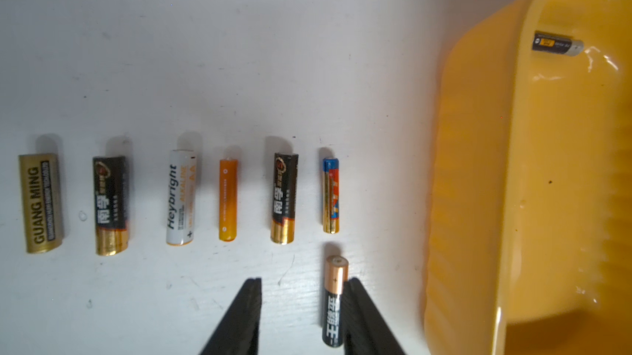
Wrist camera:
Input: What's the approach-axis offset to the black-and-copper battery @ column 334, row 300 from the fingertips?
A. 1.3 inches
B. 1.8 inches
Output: A.
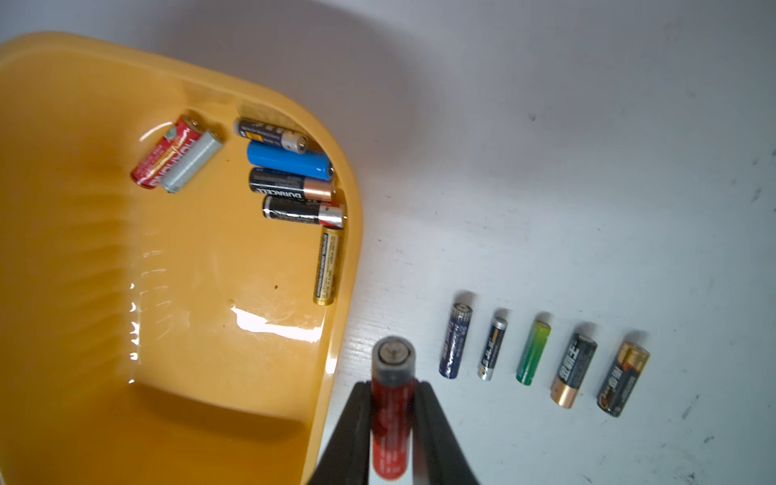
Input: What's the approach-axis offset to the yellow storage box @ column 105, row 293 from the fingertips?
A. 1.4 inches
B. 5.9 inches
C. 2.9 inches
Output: C.
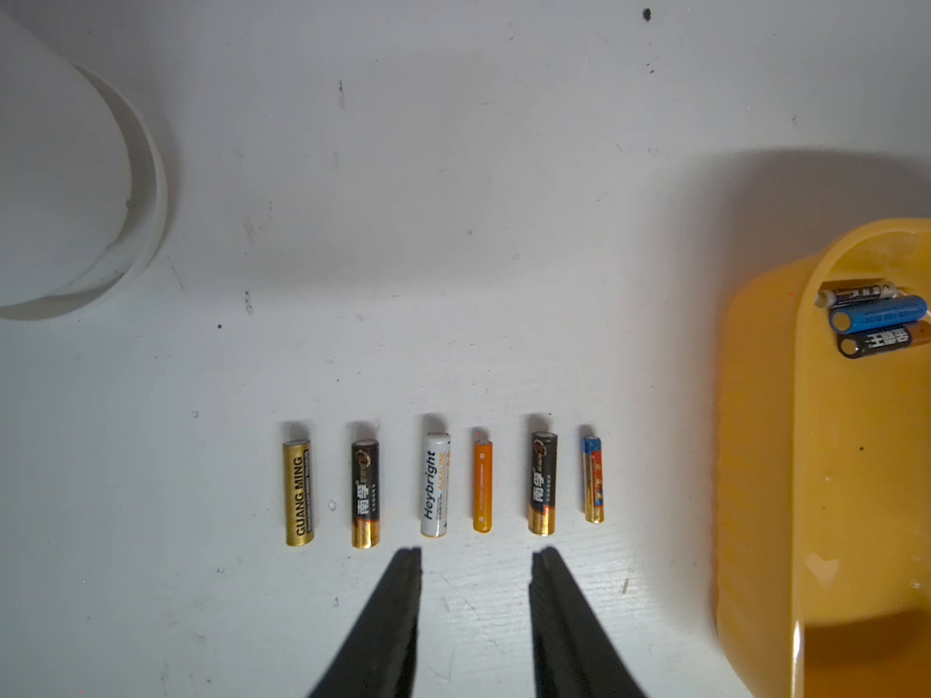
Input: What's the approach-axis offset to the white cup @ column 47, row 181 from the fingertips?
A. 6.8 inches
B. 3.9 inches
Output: B.
